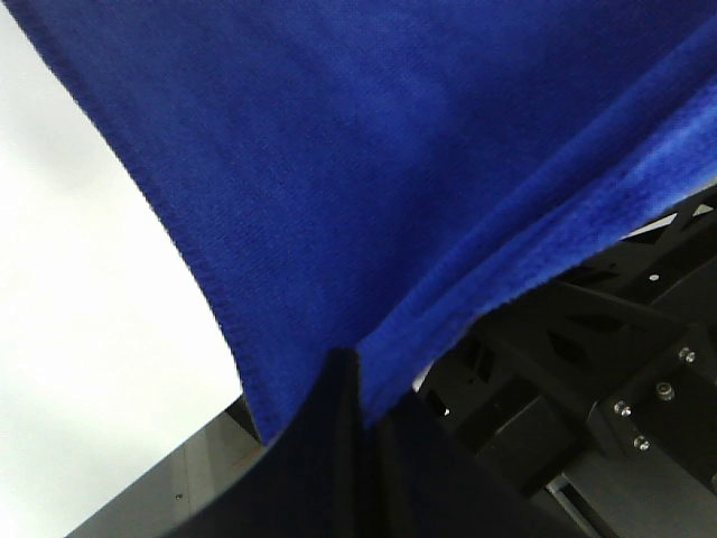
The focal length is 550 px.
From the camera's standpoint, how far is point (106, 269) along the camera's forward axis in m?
0.24

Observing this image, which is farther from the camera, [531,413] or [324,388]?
[531,413]

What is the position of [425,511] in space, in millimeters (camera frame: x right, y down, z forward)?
(8, 30, 63)

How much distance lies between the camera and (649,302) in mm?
406

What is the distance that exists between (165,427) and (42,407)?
0.06m

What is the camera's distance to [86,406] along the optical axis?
259 mm

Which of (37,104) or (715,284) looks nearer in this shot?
(37,104)

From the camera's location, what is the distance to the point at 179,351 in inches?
10.39

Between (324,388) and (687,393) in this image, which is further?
(687,393)

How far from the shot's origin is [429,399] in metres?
0.49

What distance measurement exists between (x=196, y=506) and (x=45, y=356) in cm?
72.1

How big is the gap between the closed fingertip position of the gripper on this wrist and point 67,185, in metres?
0.16

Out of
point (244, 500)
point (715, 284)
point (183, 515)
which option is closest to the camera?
point (244, 500)

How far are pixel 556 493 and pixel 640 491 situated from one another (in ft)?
0.25

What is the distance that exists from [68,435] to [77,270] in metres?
0.09

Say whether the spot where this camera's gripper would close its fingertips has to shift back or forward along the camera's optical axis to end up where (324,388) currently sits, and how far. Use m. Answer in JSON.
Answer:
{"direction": "back", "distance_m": 0.023}

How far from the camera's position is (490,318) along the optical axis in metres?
0.51

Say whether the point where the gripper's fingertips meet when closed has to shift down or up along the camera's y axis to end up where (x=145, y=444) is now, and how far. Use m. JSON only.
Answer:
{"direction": "down", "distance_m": 0.068}

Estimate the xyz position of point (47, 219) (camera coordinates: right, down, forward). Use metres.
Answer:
(-0.124, -0.010, 0.224)

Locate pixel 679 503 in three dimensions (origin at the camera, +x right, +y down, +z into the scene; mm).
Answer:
(214, 172, 369)

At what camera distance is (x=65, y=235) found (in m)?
0.23

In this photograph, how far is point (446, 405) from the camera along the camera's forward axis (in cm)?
46.1

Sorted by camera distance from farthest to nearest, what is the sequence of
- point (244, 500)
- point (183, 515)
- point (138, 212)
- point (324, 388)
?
point (183, 515)
point (138, 212)
point (324, 388)
point (244, 500)

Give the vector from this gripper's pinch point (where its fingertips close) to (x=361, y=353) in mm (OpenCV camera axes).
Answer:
(1, -10, -10)

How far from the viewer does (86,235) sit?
23.1 centimetres

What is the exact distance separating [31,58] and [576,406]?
1.086 ft

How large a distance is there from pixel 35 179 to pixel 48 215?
0.049 feet
